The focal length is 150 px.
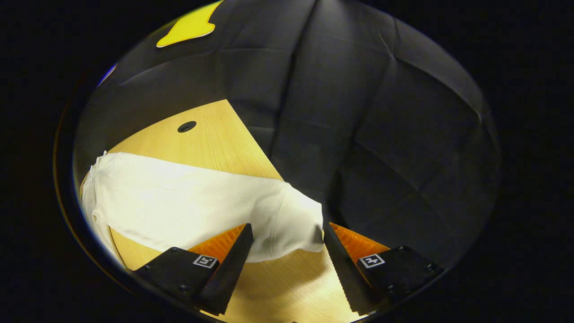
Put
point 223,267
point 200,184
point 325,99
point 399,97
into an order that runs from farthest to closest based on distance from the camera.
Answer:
point 325,99 > point 399,97 > point 200,184 > point 223,267

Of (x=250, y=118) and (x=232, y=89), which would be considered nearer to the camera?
(x=232, y=89)

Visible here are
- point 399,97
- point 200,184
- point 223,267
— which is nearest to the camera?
point 223,267

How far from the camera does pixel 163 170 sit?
0.206 metres

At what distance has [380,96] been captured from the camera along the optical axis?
1.029 ft

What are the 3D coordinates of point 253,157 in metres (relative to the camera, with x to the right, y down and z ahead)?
(-0.061, -0.016, 0.255)

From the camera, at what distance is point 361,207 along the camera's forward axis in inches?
20.79

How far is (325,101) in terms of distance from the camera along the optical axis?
0.419 meters

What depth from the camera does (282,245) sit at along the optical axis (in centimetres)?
14.2

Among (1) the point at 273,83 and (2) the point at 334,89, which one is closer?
(2) the point at 334,89

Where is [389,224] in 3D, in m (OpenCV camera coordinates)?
(0.394, 0.260, 0.408)

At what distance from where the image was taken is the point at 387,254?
61 mm

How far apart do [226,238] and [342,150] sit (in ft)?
1.701

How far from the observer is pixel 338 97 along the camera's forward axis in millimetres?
394

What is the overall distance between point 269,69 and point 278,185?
44.8cm

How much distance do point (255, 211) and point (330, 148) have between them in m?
0.443

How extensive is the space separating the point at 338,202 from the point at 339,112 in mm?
456

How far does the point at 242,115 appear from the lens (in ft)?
1.684

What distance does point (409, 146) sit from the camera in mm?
298

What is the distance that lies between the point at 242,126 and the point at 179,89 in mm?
283

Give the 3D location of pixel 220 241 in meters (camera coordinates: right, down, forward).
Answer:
(-0.058, 0.075, 0.101)

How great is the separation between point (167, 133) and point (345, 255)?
464mm

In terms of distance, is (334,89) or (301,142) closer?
(334,89)
